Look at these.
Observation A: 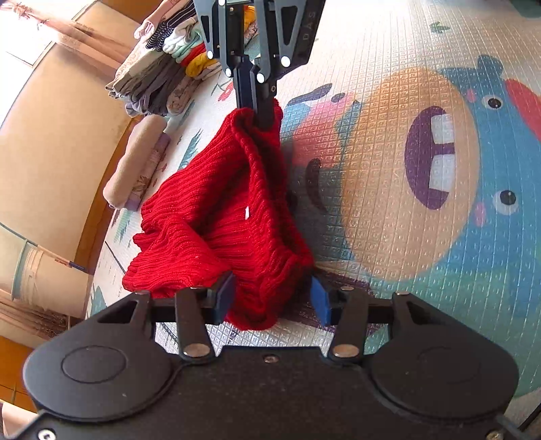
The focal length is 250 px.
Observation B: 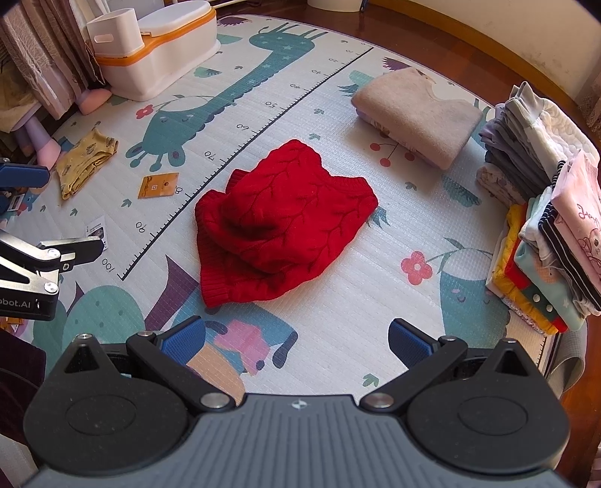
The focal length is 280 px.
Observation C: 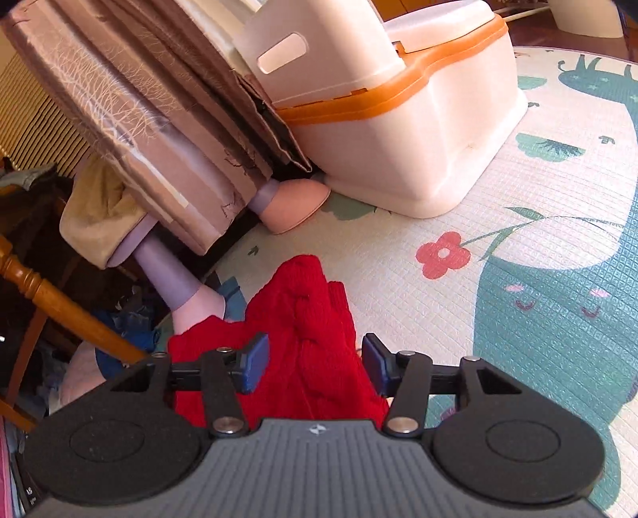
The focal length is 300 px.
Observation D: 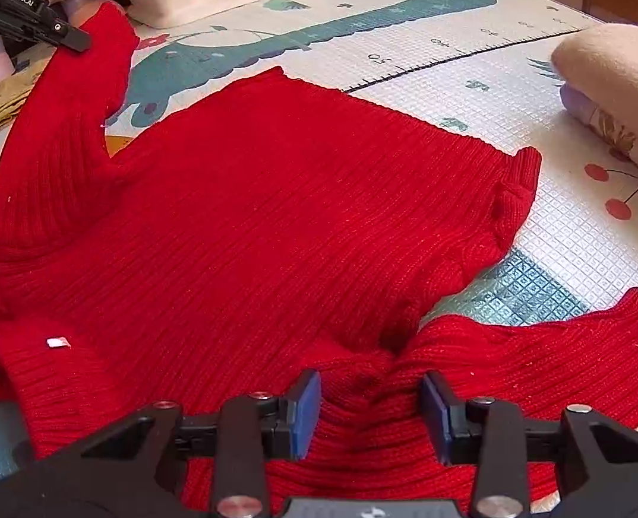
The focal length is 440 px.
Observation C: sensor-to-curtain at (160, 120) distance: 0.307 meters
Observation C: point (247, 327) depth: 0.279 meters
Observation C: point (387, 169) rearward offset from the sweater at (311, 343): 0.106 meters
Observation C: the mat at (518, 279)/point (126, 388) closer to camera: Point (126, 388)
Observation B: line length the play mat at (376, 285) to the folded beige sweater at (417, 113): 0.357 meters
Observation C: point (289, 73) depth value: 0.289 meters
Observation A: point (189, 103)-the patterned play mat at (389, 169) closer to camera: The patterned play mat at (389, 169)
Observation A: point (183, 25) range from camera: 0.415 meters
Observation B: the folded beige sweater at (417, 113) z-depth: 0.476 meters
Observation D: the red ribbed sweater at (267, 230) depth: 0.269 meters
